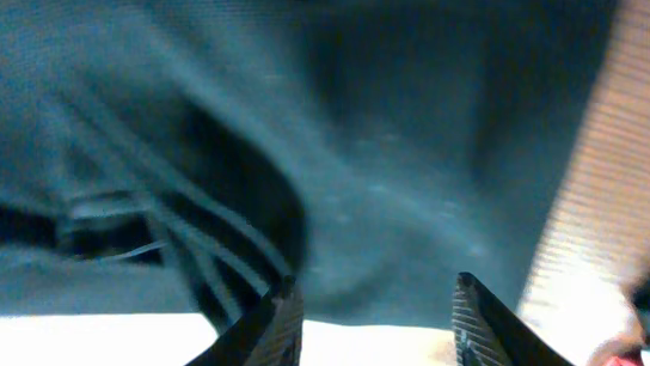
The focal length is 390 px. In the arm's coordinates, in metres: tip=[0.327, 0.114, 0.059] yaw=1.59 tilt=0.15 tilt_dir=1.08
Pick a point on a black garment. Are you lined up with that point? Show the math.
Black garment: pixel (301, 113)
Spot straight below the gripper: (354, 166)
Gap right in the picture ≈ -0.019 m
Gap up in the picture ≈ 0.024 m
Picture right, in the arm's axes = (cos(yaw), sin(yaw)) = (cos(1.59), sin(1.59)) = (-0.019, 1.000)
Picture up, in the arm's axes = (-sin(yaw), cos(yaw)) = (-1.000, -0.019)
Move = gap right × picture right + gap up × picture up = -0.019 × (-0.019, 1.000) + 0.024 × (-1.000, -0.019) = (-0.024, -0.019) m
New position = tip + move = (0.327, 0.114) + (-0.024, -0.019) = (0.303, 0.095) m
Length of the move = √((-0.024)² + (-0.019)²) = 0.031 m
Lined up (within 0.02 m)? 0.031 ≥ 0.02, so no
